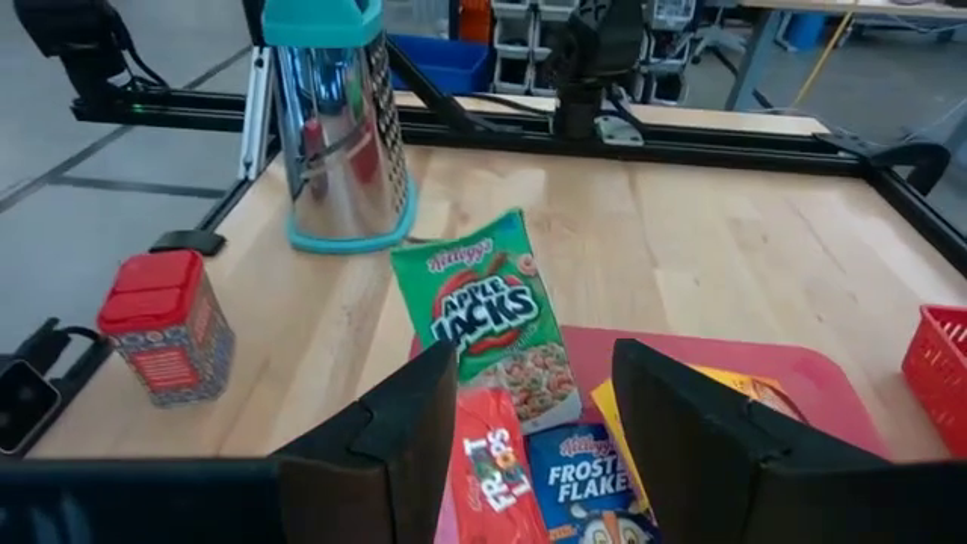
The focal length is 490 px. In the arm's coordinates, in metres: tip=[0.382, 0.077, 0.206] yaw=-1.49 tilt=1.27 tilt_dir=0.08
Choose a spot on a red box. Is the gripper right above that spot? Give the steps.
Red box: pixel (491, 469)
Spot straight below the gripper: (513, 527)
Offset right in the picture ≈ -0.006 m
Offset up in the picture ≈ 0.020 m
Picture right, in the arm's axes = (cos(yaw), sin(yaw)) = (cos(-1.49), sin(-1.49)) = (0.081, -0.997)
Picture up, in the arm's axes = (-sin(yaw), cos(yaw)) = (0.997, 0.081)
Move = offset right * picture right + offset up * picture up = -0.006 * (0.081, -0.997) + 0.020 * (0.997, 0.081) = (0.019, 0.008) m
New position = tip + move = (0.382, 0.077) + (0.019, 0.008) = (0.401, 0.085) m
Length of the move = sqrt(0.019^2 + 0.008^2) = 0.021 m
Lined up (within 0.02 m)? 0.021 >= 0.02, so no
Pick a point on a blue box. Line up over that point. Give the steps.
Blue box: pixel (597, 481)
Spot straight below the gripper: (513, 527)
Offset right in the picture ≈ 0.051 m
Offset up in the picture ≈ 0.061 m
Picture right, in the arm's axes = (cos(yaw), sin(yaw)) = (cos(-1.49), sin(-1.49)) = (0.081, -0.997)
Picture up, in the arm's axes = (-sin(yaw), cos(yaw)) = (0.997, 0.081)
Move = offset right * picture right + offset up * picture up = 0.051 * (0.081, -0.997) + 0.061 * (0.997, 0.081) = (0.065, -0.046) m
New position = tip + move = (0.382, 0.077) + (0.065, -0.046) = (0.447, 0.031) m
Length of the move = sqrt(0.065^2 + (-0.046)^2) = 0.080 m
Lined up before moving (within 0.02 m)? 0.080 >= 0.02, so no
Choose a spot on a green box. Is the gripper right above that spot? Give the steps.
Green box: pixel (491, 313)
Spot straight below the gripper: (513, 527)
Offset right in the picture ≈ -0.006 m
Offset up in the picture ≈ 0.116 m
Picture right, in the arm's axes = (cos(yaw), sin(yaw)) = (cos(-1.49), sin(-1.49)) = (0.081, -0.997)
Picture up, in the arm's axes = (-sin(yaw), cos(yaw)) = (0.997, 0.081)
Move = offset right * picture right + offset up * picture up = -0.006 * (0.081, -0.997) + 0.116 * (0.997, 0.081) = (0.115, 0.015) m
New position = tip + move = (0.382, 0.077) + (0.115, 0.015) = (0.497, 0.092) m
Length of the move = sqrt(0.115^2 + 0.015^2) = 0.116 m
Lined up (within 0.02 m)? 0.116 >= 0.02, so no
